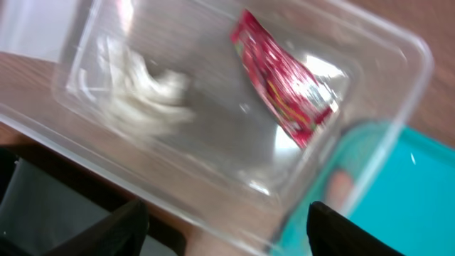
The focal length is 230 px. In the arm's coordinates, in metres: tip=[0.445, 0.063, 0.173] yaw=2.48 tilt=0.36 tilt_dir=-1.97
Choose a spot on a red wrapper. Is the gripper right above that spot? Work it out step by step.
Red wrapper: pixel (297, 99)
Where the gripper would land: (241, 141)
Error right in the image: about 0.058 m
Error up in the image: about 0.049 m
Image right, in the arm's axes = (cos(yaw), sin(yaw)) = (cos(2.48), sin(2.48)) = (-0.789, 0.614)
Image up, in the arm's axes = (-sin(yaw), cos(yaw)) = (-0.614, -0.789)
Move = error right * image right + error up * image up = 0.058 * (-0.789, 0.614) + 0.049 * (-0.614, -0.789) = (-0.076, -0.003) m
Goal = tip + move = (0.445, 0.063) + (-0.076, -0.003) = (0.369, 0.060) m
Length of the move = sqrt((-0.076)^2 + (-0.003)^2) = 0.076 m
Lined up (within 0.02 m)? 0.076 >= 0.02, so no
